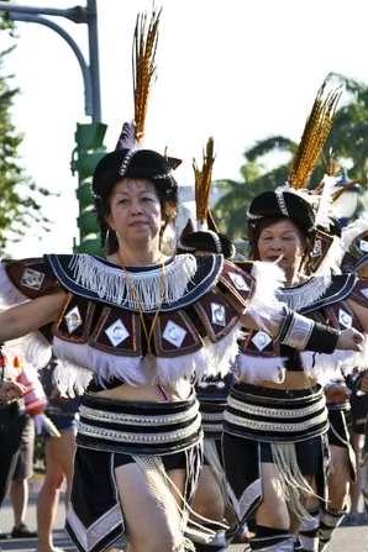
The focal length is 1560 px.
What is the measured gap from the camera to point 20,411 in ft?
37.3

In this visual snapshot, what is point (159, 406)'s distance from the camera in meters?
6.13

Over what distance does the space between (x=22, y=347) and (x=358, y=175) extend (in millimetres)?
34924

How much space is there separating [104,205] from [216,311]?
644 millimetres

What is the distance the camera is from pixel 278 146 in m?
46.4

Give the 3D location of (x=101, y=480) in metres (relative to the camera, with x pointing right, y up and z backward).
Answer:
(-0.32, -0.80, -6.07)

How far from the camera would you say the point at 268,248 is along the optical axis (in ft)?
26.0

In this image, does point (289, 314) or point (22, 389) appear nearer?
point (289, 314)

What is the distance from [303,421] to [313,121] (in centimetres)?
165

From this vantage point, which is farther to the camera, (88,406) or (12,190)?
(12,190)

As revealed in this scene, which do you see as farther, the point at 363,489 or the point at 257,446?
the point at 363,489

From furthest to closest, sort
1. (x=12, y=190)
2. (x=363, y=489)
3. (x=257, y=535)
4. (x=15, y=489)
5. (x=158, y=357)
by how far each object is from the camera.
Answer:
(x=12, y=190) > (x=15, y=489) > (x=363, y=489) > (x=257, y=535) > (x=158, y=357)

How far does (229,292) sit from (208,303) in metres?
0.15

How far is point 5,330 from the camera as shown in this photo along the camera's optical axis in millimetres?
6243

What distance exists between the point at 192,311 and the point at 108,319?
36cm

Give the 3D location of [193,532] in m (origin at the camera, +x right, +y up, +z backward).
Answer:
(0.04, -1.06, -6.38)

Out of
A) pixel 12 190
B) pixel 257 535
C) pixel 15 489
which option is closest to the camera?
pixel 257 535

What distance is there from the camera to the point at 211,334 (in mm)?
6277

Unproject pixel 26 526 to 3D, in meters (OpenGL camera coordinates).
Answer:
(-1.43, -2.27, -14.07)

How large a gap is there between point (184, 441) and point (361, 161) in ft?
117

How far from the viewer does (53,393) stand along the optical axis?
11.1 m

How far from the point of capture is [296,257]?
7.97 metres

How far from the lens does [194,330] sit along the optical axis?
20.5ft
